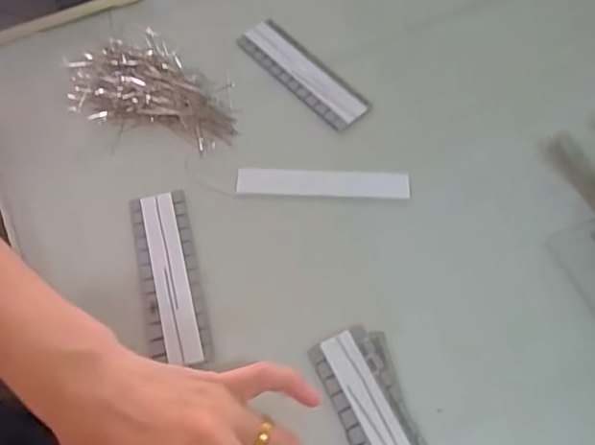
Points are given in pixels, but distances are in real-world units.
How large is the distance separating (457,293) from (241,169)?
7.05 inches

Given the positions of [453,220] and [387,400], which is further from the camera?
[453,220]

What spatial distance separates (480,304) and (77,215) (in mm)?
288

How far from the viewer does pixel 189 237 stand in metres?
0.385

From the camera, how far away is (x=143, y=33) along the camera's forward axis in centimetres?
46.4

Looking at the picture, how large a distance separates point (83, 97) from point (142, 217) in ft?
0.392

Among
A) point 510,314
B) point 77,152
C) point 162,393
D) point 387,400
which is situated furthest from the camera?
point 77,152

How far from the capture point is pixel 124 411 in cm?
26.5

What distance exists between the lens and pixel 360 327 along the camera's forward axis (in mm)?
357

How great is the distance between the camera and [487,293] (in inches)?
14.95

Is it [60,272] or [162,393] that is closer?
[162,393]

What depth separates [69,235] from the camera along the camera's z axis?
38.3 centimetres

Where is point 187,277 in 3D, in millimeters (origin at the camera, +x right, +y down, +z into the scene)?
(-74, 37, 372)

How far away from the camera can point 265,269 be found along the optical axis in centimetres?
37.7

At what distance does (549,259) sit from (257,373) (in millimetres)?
226

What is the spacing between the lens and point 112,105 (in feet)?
1.416

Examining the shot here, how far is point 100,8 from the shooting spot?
0.476 m

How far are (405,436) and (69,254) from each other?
249 mm

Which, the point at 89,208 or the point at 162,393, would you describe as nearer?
the point at 162,393

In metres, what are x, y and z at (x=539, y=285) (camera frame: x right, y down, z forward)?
(0.167, 0.043, 0.381)

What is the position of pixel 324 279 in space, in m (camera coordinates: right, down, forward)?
(0.019, 0.039, 0.378)

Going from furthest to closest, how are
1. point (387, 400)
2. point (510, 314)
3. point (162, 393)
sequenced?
point (510, 314)
point (387, 400)
point (162, 393)

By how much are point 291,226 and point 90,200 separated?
145mm
